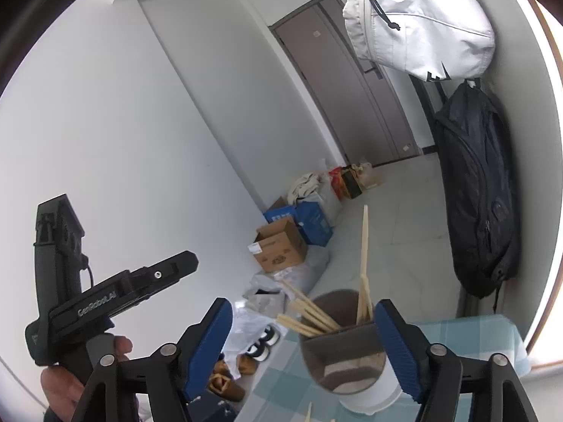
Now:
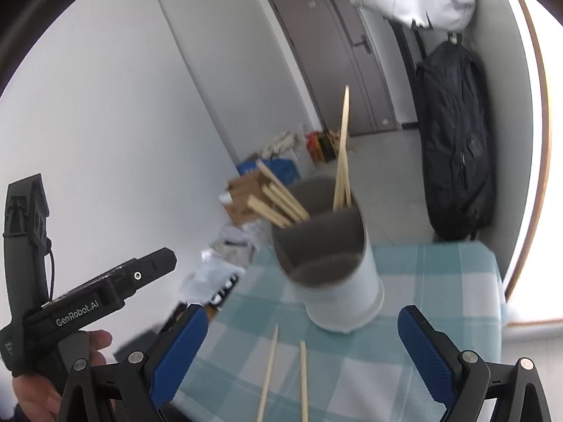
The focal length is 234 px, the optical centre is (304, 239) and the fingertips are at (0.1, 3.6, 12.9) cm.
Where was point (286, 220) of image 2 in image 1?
[313, 329]
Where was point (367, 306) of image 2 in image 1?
[387, 395]
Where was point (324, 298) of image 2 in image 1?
[349, 398]
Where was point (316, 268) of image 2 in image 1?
[342, 374]
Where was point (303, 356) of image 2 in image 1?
out of view
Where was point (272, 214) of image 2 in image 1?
[299, 326]
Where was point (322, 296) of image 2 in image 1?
[347, 397]
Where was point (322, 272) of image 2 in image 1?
[347, 376]
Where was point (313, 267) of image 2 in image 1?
[340, 371]
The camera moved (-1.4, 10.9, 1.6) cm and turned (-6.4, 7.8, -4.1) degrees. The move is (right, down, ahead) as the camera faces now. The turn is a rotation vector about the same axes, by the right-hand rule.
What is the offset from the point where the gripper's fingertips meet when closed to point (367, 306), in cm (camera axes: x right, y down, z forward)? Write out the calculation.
Match in image 1: (387, 395)
Lens distortion: too large to triangulate
Depth by eye ≈ 27.9 cm
Right of the camera ≈ 7.8 cm
Down from the camera ≈ 8.4 cm
From the fingertips = (right, down, depth) - fingertips = (7.8, 8.4, 27.9) - (0.1, 3.6, 12.9) = (7.7, 4.8, 15.0) cm
Between the fingers? no
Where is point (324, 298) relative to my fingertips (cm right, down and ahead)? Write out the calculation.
Match in image 1: (349, 398)
Lens distortion: too large to triangulate
Depth by eye ≈ 25.0 cm
Right of the camera = (x - centre x) * depth / focal length = (324 - 304) * 25.0 / 234 = 2.1 cm
Down from the camera = (y - centre y) * depth / focal length = (298 - 239) * 25.0 / 234 = 6.3 cm
From the fingertips = (right, down, depth) - fingertips = (2.1, 6.3, 25.0) - (0.1, 3.6, 12.9) = (2.0, 2.7, 12.1) cm
Between the fingers? no
